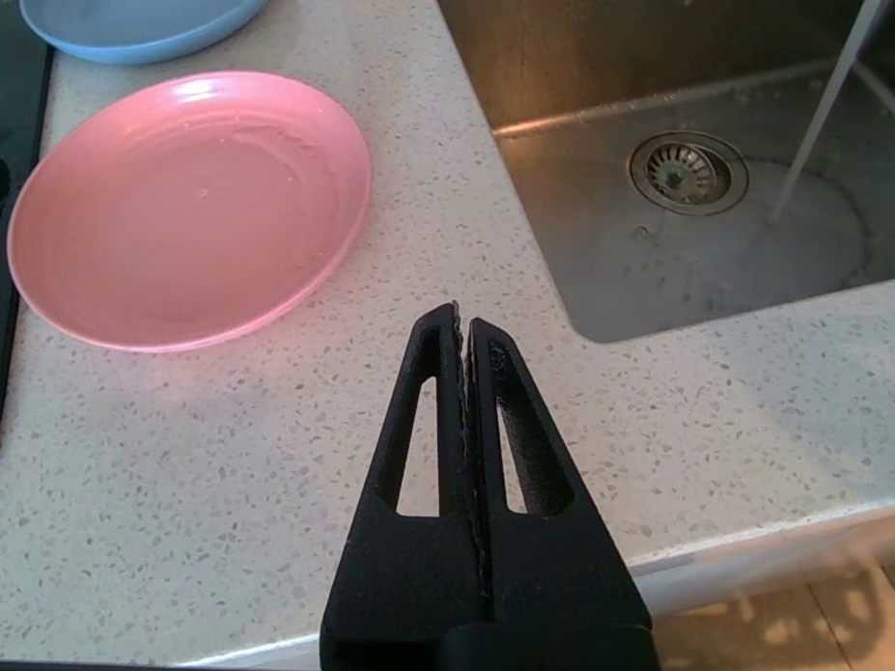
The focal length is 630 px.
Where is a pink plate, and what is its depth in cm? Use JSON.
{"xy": [194, 199], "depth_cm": 36.8}
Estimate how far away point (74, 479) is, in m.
0.294
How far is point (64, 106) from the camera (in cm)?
42.3
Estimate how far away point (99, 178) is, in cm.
37.3
